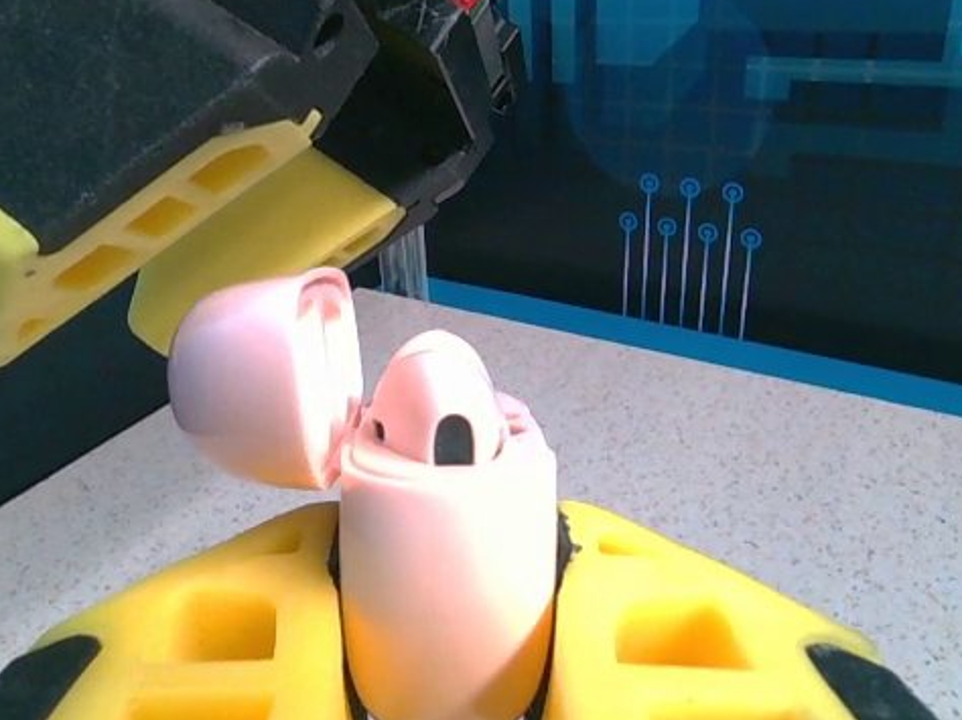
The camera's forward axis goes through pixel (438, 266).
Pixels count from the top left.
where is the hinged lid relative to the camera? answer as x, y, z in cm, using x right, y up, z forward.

(-1.7, -1.1, 7.4)

